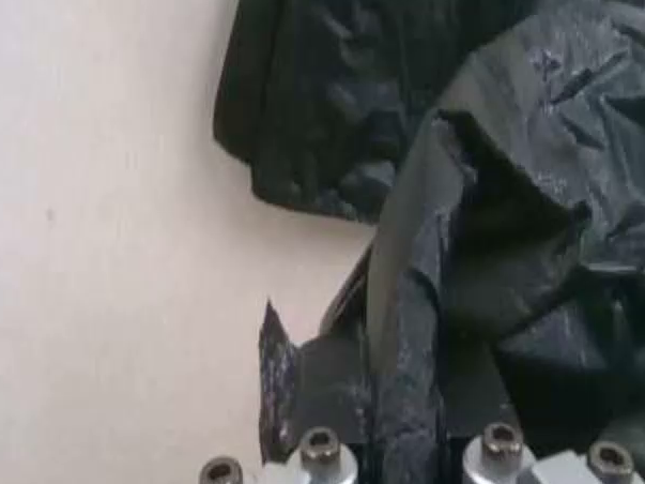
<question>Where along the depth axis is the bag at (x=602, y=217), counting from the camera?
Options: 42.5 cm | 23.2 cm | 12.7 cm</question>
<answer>12.7 cm</answer>
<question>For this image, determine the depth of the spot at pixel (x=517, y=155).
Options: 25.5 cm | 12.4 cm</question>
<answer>12.4 cm</answer>
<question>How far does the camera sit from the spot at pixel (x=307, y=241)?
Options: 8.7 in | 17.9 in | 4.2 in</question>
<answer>17.9 in</answer>
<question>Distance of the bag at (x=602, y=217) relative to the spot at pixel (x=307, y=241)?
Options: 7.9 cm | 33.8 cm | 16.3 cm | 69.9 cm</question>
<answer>33.8 cm</answer>
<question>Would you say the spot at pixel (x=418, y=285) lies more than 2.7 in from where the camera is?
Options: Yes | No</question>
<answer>Yes</answer>
